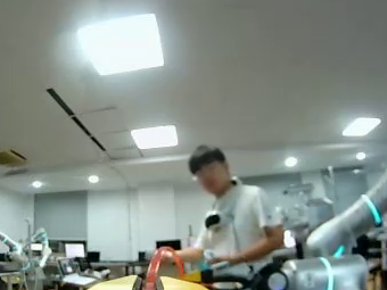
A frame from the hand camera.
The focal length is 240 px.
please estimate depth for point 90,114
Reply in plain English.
From where the picture was taken, point 90,114 is about 104.8 in away.
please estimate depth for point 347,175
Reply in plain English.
From where the picture was taken, point 347,175 is about 218.0 in away.
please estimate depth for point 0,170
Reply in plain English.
From where the picture was taken, point 0,170 is about 142.1 in away.
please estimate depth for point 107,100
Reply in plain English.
From where the picture was taken, point 107,100 is about 97.6 in away.
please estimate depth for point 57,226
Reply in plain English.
From where the picture was taken, point 57,226 is about 184.4 in away.
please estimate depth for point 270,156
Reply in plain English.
From where the picture was taken, point 270,156 is about 177.8 in away.
